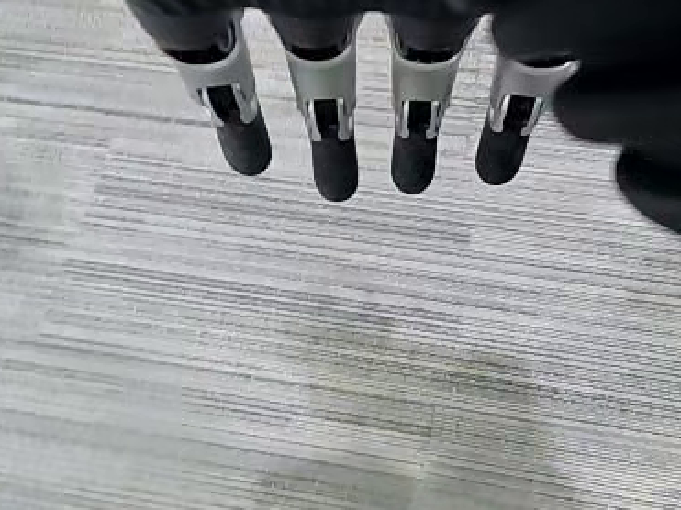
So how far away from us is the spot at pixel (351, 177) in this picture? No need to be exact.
19 cm
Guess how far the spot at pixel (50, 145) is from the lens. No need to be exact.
70 cm
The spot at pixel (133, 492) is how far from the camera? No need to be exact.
55 cm
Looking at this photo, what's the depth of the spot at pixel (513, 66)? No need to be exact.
13 cm
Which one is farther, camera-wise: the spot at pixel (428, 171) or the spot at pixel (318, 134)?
the spot at pixel (428, 171)
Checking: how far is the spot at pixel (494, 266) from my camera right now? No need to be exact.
59 cm
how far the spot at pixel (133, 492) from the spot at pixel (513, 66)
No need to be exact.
55 cm
